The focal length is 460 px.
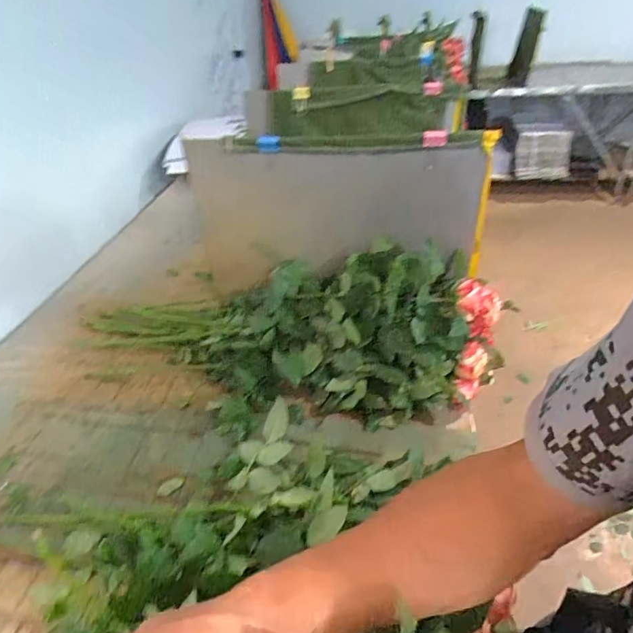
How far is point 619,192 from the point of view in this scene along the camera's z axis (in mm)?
2399

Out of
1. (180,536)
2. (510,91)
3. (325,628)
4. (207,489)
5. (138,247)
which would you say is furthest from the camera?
(510,91)

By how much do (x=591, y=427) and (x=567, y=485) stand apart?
0.172 feet

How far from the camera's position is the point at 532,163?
91.64 inches

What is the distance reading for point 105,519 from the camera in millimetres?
623

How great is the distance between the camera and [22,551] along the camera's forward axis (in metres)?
0.602

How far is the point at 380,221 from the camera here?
0.928 meters

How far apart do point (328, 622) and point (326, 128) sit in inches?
39.12

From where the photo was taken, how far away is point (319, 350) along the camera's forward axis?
797mm

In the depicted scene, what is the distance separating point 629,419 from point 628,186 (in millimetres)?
2649

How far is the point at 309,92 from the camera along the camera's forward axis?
3.188 ft

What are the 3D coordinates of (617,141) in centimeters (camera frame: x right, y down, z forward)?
(149.1, -86.6, 231.0)

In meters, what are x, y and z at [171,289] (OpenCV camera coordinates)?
(-0.378, -0.070, 1.186)

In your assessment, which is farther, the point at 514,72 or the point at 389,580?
the point at 514,72

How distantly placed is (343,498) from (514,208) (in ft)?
6.942

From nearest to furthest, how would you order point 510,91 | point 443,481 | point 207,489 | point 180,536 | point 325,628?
1. point 325,628
2. point 443,481
3. point 180,536
4. point 207,489
5. point 510,91

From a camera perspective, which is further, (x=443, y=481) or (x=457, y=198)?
(x=457, y=198)

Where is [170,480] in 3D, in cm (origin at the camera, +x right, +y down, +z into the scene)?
(-22.3, 25.1, 68.5)

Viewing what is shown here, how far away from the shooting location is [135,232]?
1.335m

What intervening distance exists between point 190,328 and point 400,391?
0.429m

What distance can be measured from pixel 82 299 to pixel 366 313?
2.270 feet

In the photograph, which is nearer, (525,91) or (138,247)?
(138,247)

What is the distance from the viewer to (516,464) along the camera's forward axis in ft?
1.097
